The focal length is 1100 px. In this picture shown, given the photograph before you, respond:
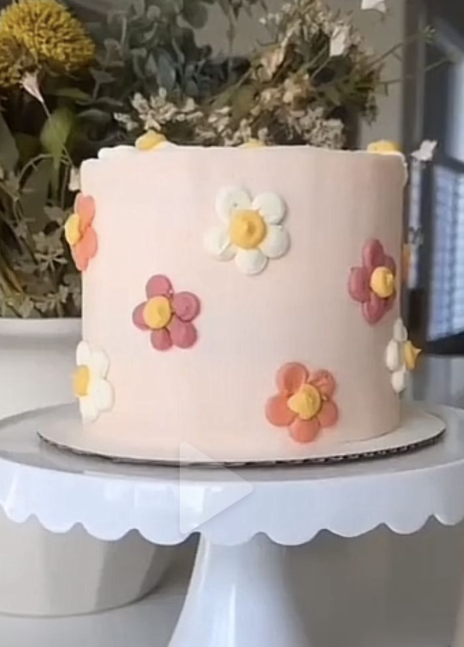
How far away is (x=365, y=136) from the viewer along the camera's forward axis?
56.9 inches

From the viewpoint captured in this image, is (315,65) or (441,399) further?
(441,399)

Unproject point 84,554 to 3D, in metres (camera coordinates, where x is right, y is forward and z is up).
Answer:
(-0.11, 0.85, -0.18)

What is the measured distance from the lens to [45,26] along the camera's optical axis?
0.81 m

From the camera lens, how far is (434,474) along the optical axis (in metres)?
0.58

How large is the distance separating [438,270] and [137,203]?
1.13 m

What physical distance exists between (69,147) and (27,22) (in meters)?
0.10

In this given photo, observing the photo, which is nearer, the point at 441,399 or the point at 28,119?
the point at 28,119

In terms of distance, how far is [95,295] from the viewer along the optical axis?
66 centimetres

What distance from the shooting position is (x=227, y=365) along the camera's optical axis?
23.9 inches

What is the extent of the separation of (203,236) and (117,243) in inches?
2.3

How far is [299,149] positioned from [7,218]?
1.08 feet

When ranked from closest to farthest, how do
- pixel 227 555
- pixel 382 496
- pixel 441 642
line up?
pixel 382 496 → pixel 227 555 → pixel 441 642

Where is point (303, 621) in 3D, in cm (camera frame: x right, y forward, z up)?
(5, 71, -19)

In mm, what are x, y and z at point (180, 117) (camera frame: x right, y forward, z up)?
(-39, 832, 155)

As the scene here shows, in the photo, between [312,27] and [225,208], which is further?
[312,27]

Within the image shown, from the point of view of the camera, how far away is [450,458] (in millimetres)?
615

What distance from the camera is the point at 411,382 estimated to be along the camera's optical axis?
4.13ft

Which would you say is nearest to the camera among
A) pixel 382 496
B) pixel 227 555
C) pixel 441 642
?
pixel 382 496

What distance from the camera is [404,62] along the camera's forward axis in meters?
1.62

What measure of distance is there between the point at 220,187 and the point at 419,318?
1.10m

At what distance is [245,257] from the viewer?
0.60 m

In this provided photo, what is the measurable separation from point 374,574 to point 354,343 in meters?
0.41
